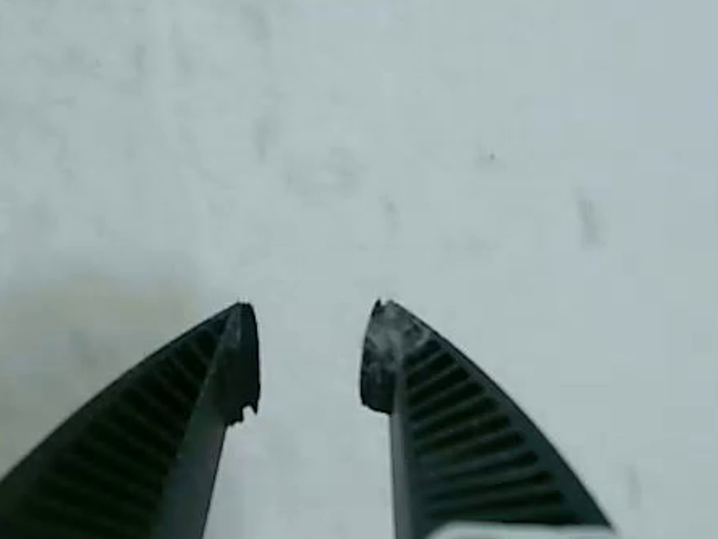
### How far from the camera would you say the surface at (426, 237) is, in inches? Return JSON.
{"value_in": 7.8}

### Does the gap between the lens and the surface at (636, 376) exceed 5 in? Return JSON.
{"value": true}

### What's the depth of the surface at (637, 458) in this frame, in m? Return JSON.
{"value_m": 0.210}

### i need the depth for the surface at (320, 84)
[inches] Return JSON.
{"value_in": 7.7}

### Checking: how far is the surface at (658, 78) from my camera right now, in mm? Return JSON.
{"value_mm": 246}

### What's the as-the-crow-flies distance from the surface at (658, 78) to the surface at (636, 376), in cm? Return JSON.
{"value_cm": 10.0}

